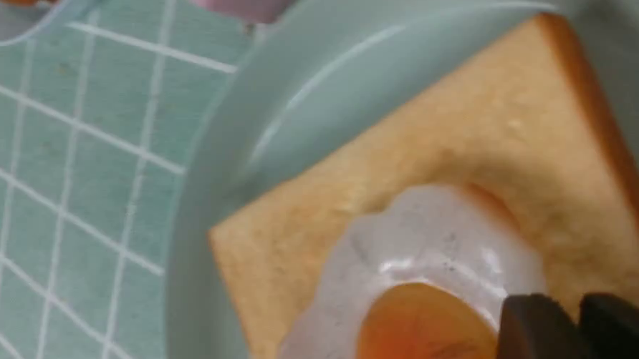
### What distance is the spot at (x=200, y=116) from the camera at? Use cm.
I'd say 22.7 centimetres.

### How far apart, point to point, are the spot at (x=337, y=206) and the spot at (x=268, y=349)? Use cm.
Looks like 4.6 centimetres.

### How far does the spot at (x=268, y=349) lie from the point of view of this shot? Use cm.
17.5 centimetres from the camera.

